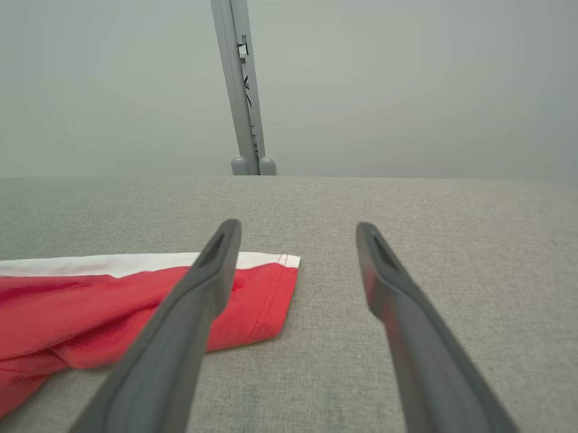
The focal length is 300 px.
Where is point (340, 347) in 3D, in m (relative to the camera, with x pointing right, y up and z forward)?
(0.034, -0.087, 0.193)

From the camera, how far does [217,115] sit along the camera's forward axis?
0.648 m

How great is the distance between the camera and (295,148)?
66.6cm

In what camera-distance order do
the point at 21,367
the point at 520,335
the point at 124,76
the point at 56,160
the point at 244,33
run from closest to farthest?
the point at 21,367 → the point at 520,335 → the point at 244,33 → the point at 124,76 → the point at 56,160

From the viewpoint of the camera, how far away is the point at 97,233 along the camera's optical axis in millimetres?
311

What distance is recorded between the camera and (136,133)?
70.6 cm

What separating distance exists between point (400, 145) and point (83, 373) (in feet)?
2.042

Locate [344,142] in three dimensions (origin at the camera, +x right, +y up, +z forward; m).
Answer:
(0.121, 0.163, 0.639)

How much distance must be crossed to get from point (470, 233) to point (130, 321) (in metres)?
0.293

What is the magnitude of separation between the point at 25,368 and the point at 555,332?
339mm

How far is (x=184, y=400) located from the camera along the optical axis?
2.42 inches

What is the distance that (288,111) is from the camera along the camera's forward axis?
616mm

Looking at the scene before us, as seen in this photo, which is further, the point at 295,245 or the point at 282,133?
the point at 282,133

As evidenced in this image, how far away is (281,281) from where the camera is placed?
0.218 meters

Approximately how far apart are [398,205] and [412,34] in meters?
0.363

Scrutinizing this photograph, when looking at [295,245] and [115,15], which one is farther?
[115,15]

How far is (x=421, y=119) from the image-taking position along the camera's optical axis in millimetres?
578

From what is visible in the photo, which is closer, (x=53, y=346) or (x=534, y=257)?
(x=53, y=346)

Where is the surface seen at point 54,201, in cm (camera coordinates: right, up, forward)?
(-30.3, 1.9, 38.2)

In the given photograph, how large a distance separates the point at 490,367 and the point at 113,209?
1.279 ft

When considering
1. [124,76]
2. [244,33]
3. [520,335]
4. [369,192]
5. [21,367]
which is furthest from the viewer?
[124,76]

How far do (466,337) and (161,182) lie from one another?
394 millimetres

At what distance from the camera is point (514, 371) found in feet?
0.568
